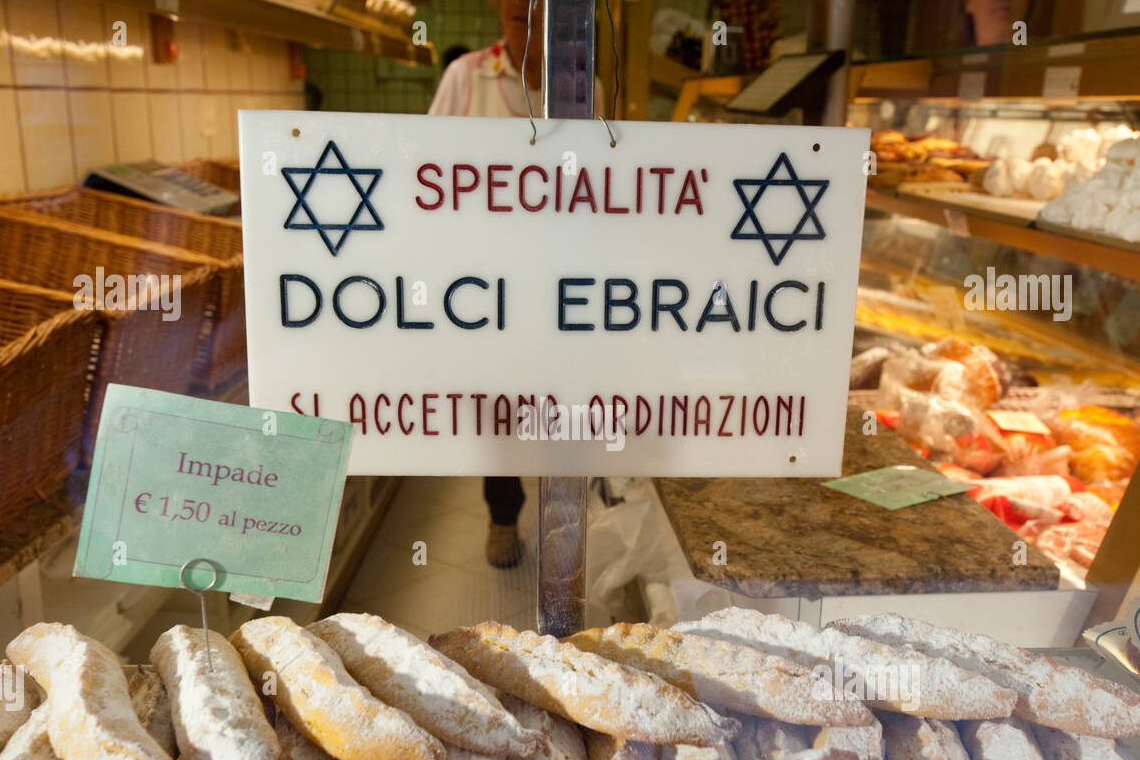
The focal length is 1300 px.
[request] Looking at this photo, what's the depth of the spot at (x=602, y=263)?
A: 19 in B: 29 in C: 67 in D: 44 in
[reply] B
[request] How much distance separates the camera from the green price card seen at (x=212, y=497)?
A: 15 in B: 26 in
[reply] B
[request] Please determine how far apart the green price card seen at (x=212, y=497) and the spot at (x=602, y=263) are.
A: 21 in B: 4 in C: 2 in D: 10 in
[reply] D
[request] What depth does the camera see the spot at (x=1008, y=664) at?
A: 29 in B: 48 in
[reply] A
[request] Camera distance of the spot at (x=839, y=154)?
A: 20 in B: 28 in C: 9 in D: 13 in
[reply] B
[request] Is the spot at (x=1109, y=723) in excess of 45 in from the lens?
A: Yes B: No
[reply] B
